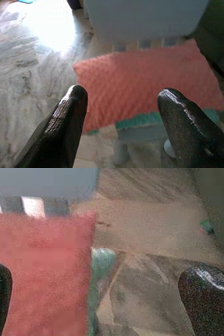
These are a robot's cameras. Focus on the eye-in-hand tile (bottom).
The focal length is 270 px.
Question: Estimate the real-world distance between the pillow @ (37, 265) and the point at (81, 322).
[A] 1.2 inches [B] 4.1 inches [C] 2.2 inches
Answer: B

Question: Report the depth value at the point at (119, 296).
[A] 63.6 inches [B] 200.4 inches [C] 112.9 inches [D] 35.8 inches
Answer: D

Question: How much is the distance from the point at (142, 259) to the point at (200, 335)?
[A] 18.0 inches [B] 36.7 inches
Answer: B

Question: Who's closer to the camera, the point at (200, 335) or the pillow @ (37, 265)?
[A] the point at (200, 335) [B] the pillow @ (37, 265)
Answer: A

Question: From where this photo was taken, how far away is the point at (81, 322)?
[A] 14.2 inches [B] 9.2 inches
Answer: A

Question: How far off is the point at (142, 259) from whoever took this picture?
[A] 40.3 inches [B] 13.3 inches [C] 27.9 inches [D] 19.3 inches
Answer: A

